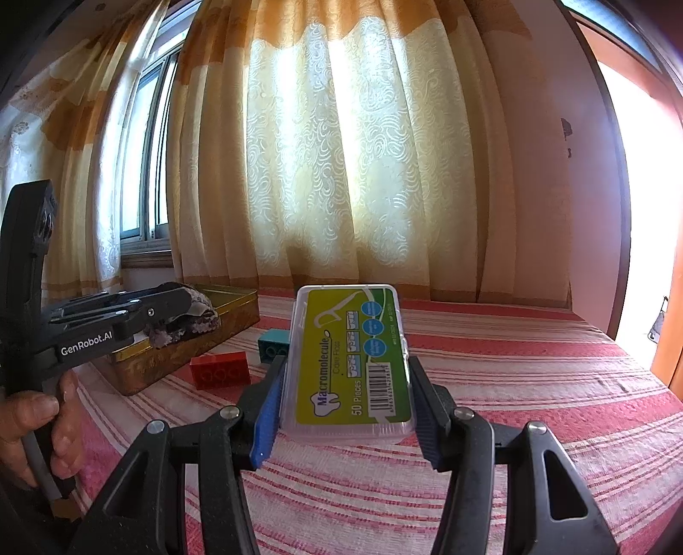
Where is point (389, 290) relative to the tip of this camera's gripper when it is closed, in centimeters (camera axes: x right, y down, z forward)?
(2.1, -3.8, 0.0)

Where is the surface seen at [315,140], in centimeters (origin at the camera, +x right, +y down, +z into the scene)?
(-6.2, -32.6, 48.5)

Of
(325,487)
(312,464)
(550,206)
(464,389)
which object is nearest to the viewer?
(325,487)

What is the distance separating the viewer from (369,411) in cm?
8.8

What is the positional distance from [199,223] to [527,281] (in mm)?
825

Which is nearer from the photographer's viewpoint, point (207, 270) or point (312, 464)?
point (312, 464)

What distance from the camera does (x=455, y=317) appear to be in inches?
17.54

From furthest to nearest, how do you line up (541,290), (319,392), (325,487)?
(541,290) → (325,487) → (319,392)

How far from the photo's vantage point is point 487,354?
1.016 ft

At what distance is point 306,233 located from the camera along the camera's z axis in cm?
58.3

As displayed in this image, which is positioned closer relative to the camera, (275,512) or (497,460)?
(497,460)

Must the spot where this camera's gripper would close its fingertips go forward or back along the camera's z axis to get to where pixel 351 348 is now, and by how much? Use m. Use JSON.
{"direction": "back", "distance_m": 0.022}

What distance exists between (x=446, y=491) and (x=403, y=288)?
45.1cm

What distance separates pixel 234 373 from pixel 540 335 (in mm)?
454

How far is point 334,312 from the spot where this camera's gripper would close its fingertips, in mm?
30

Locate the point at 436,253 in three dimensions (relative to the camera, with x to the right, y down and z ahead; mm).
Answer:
(194, -85, 526)

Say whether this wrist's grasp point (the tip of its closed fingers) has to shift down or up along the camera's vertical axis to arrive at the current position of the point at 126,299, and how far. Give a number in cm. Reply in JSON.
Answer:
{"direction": "up", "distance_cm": 3.2}

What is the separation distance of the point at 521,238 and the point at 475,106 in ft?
0.96

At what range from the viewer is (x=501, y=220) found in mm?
446

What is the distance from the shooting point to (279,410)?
91mm

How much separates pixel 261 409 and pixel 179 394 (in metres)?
0.22

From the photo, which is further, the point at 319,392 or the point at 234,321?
the point at 234,321

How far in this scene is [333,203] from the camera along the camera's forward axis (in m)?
0.52

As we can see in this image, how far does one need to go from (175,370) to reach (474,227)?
563 mm

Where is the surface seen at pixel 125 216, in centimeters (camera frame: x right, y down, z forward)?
(-104.7, -37.1, 87.9)

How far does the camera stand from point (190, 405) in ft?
0.68

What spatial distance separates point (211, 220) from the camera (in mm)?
605
